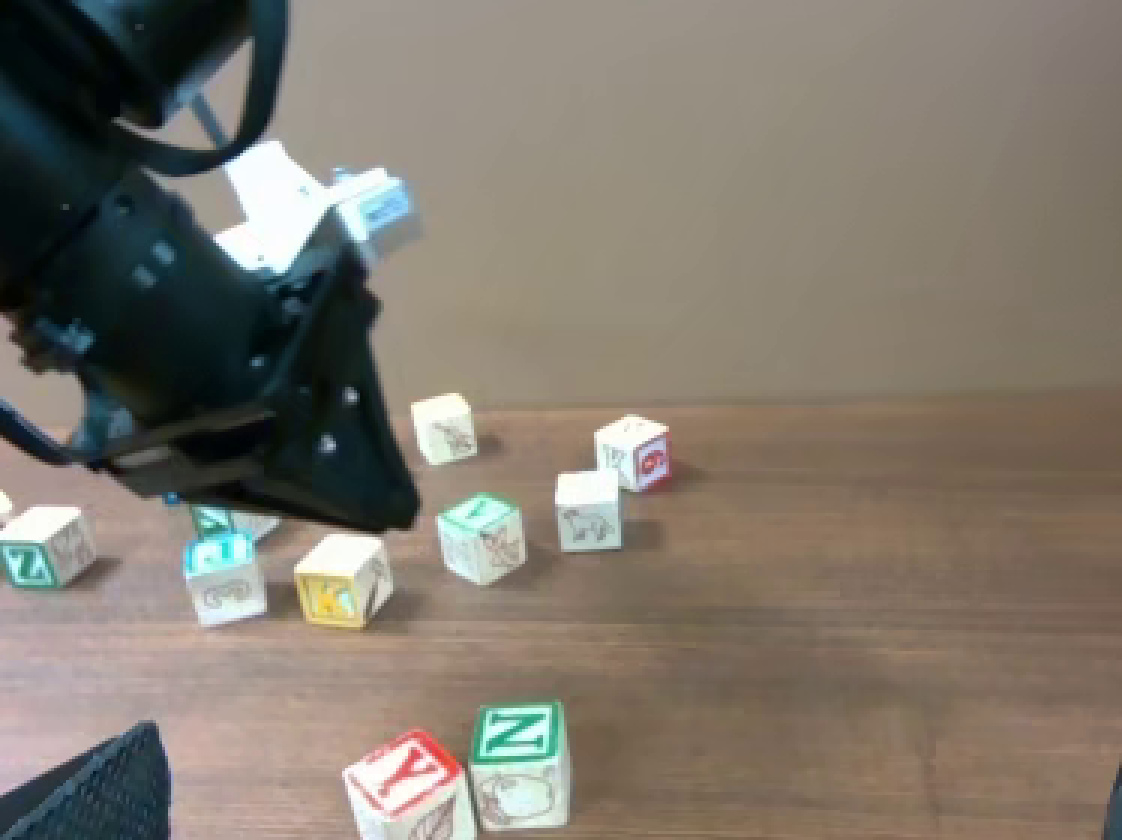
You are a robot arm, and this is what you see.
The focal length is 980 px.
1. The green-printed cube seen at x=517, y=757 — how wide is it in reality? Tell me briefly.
Around 3.2 cm across.
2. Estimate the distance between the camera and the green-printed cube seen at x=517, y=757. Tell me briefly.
32.2 cm or so.
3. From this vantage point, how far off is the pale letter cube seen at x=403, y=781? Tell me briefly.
About 31.5 cm.
